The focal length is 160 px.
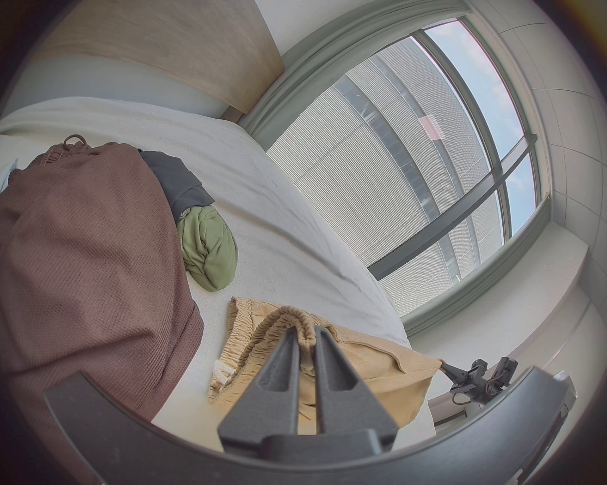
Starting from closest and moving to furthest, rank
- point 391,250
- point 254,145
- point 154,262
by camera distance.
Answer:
point 154,262
point 254,145
point 391,250

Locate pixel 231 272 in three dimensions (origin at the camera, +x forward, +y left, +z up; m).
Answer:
(0.232, 0.109, -0.045)

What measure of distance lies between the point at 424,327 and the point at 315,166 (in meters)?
1.995

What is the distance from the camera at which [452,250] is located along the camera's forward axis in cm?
122.4

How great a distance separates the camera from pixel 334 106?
0.904 meters

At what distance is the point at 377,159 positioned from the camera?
1041 millimetres

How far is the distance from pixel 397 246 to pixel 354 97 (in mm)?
1245

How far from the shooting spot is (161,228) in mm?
154

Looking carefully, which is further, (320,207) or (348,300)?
(320,207)

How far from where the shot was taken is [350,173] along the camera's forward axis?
109.7 centimetres

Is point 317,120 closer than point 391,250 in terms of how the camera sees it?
Yes

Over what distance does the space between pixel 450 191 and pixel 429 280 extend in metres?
0.869

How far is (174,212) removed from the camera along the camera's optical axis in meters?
0.181

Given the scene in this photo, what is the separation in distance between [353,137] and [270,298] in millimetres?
1158

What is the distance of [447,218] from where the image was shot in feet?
3.667

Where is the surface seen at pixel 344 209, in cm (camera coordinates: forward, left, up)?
(121.7, -30.9, 26.0)

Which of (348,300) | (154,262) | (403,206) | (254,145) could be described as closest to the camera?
(154,262)

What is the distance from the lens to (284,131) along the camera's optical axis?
0.918 m

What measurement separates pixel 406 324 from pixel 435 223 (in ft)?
3.523

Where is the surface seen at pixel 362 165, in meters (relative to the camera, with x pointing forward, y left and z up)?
(1.066, -0.418, 0.555)

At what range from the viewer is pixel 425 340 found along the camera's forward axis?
4.663 ft

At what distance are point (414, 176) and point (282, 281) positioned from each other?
4.350 ft

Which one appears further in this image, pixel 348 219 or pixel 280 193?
pixel 348 219
